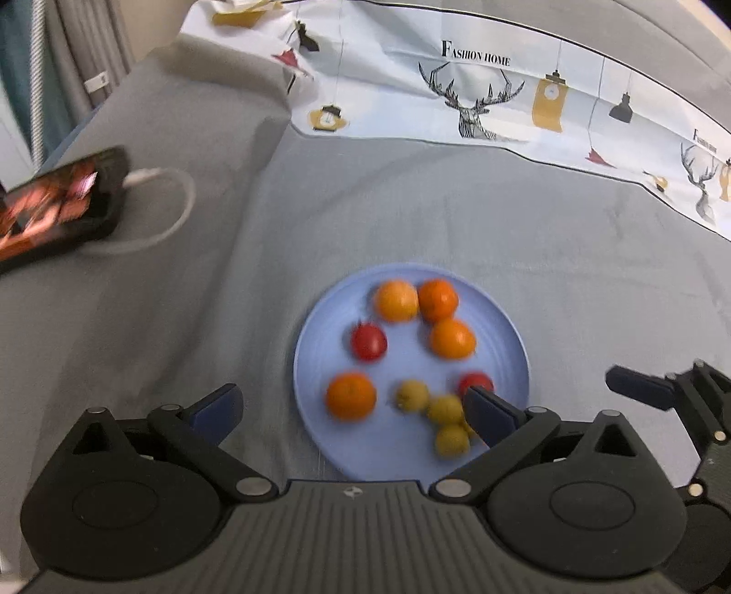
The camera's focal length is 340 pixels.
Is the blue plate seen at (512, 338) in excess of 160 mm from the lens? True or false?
True.
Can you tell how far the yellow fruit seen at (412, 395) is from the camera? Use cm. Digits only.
25
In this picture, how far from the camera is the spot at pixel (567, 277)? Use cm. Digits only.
34
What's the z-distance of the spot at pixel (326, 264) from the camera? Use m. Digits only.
0.33
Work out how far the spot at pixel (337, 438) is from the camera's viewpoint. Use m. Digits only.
0.24
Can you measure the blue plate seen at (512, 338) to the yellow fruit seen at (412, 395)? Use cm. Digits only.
10
